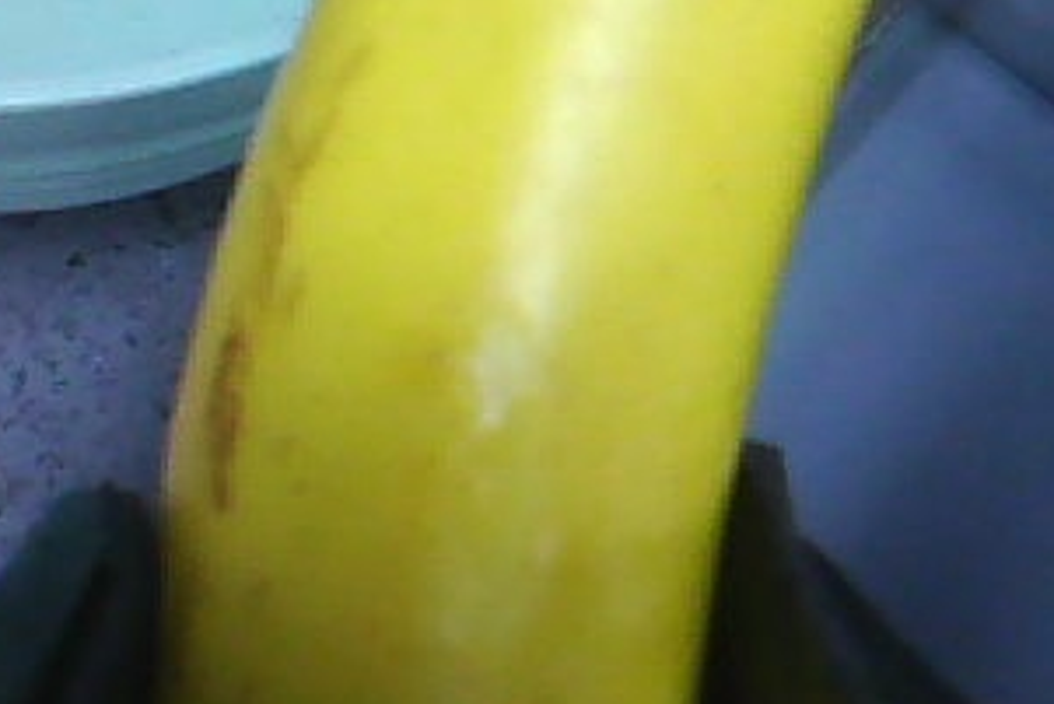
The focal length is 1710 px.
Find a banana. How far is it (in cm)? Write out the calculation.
Location: (527, 295)
Edges: (222, 245), (758, 371)
Size in the image = √((758 − 222)² + (371 − 245)²) = 551 px
Real size ≈ 3.6 cm
Distance from the camera = focal length × real size / size in the image = 1710 × 3.6 / 551 = 11.2 cm
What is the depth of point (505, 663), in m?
0.10
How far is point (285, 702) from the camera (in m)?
0.10
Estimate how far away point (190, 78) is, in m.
0.19
